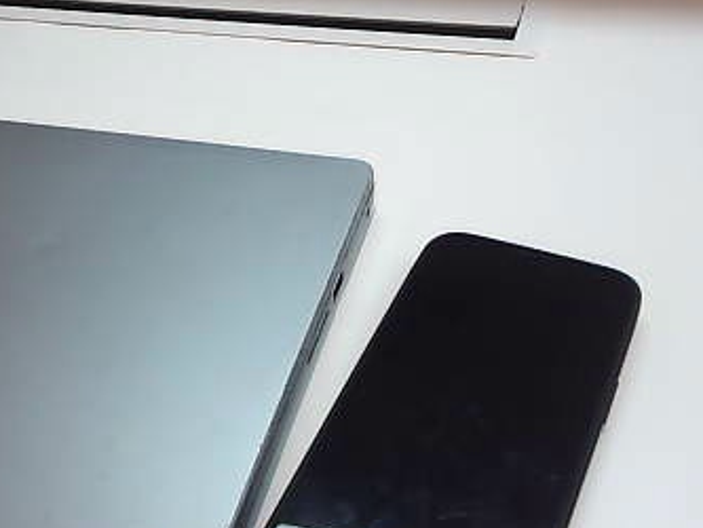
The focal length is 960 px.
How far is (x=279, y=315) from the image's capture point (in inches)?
13.55

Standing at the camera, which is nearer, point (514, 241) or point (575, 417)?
point (575, 417)

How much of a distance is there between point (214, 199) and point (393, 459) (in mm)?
142

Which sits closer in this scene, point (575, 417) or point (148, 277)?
point (575, 417)

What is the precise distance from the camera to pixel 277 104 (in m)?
0.480

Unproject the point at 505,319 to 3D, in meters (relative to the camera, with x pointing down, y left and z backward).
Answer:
(0.020, -0.054, -0.349)

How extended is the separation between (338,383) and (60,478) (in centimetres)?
10.1

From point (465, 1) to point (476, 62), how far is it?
2.57 inches

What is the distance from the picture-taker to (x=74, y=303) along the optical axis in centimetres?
35.4

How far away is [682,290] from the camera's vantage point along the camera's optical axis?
37.0 cm

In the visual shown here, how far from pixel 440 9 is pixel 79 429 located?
33.0 centimetres

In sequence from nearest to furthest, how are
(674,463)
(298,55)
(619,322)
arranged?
(674,463) → (619,322) → (298,55)

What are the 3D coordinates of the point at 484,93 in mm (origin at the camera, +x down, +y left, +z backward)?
(-83, -65, -474)

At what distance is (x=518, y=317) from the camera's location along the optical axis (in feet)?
1.147

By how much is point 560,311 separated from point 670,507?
7.6cm

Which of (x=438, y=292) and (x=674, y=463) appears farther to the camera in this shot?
(x=438, y=292)

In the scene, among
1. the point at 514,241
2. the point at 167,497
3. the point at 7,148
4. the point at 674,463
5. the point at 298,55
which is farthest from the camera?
the point at 298,55

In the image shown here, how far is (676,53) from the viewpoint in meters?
0.487

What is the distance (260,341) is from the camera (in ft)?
1.102

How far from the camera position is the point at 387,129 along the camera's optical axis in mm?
457

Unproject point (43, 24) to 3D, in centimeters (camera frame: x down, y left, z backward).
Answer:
(-14.5, 18.6, -56.0)

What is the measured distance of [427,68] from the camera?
1.620ft

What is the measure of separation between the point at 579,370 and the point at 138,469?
148mm
